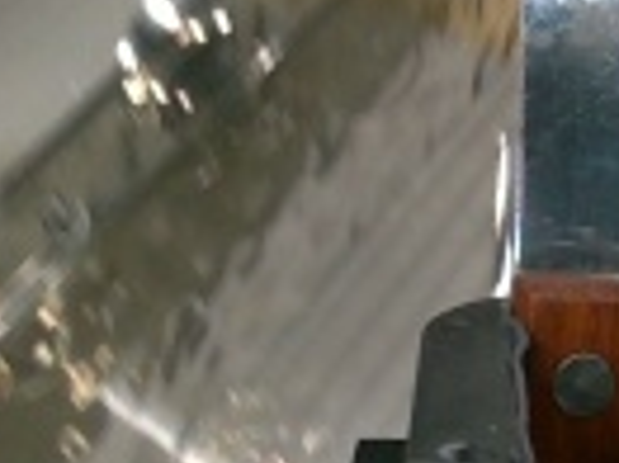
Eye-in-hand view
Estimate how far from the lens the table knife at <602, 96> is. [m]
approximately 0.086 m
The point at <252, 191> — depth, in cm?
approximately 23.0 cm
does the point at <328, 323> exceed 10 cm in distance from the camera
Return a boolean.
true
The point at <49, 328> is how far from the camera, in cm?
approximately 19.3 cm
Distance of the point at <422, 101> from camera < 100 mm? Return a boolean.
false
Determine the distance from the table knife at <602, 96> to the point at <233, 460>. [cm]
approximately 17.5 cm
